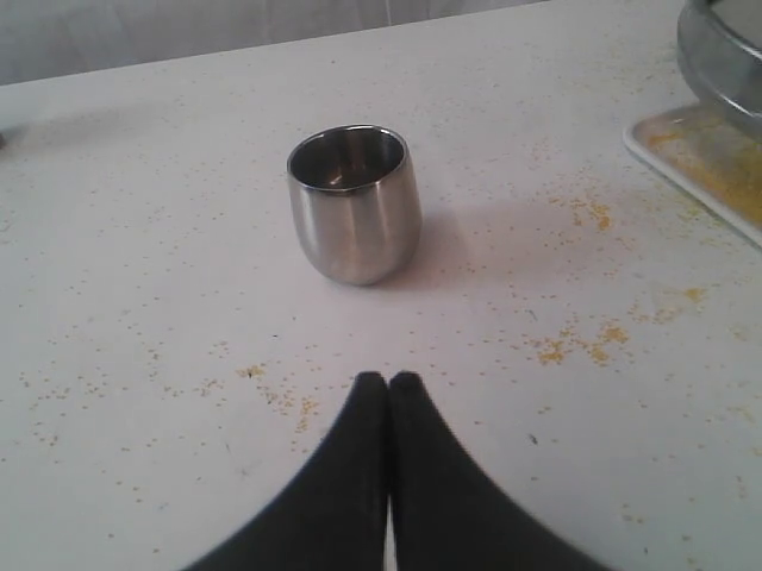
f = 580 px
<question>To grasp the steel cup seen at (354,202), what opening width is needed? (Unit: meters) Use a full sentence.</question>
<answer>For the steel cup seen at (354,202), the width is 0.072 m.</answer>
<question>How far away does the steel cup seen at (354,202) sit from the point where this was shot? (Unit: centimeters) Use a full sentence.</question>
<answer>The steel cup seen at (354,202) appears at a camera distance of 30.4 cm.</answer>
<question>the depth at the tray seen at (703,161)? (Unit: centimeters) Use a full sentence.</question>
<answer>The tray seen at (703,161) is at a depth of 40.2 cm.</answer>
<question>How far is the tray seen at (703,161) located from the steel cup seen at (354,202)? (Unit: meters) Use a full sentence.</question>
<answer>The Euclidean distance from the tray seen at (703,161) to the steel cup seen at (354,202) measures 0.255 m.</answer>
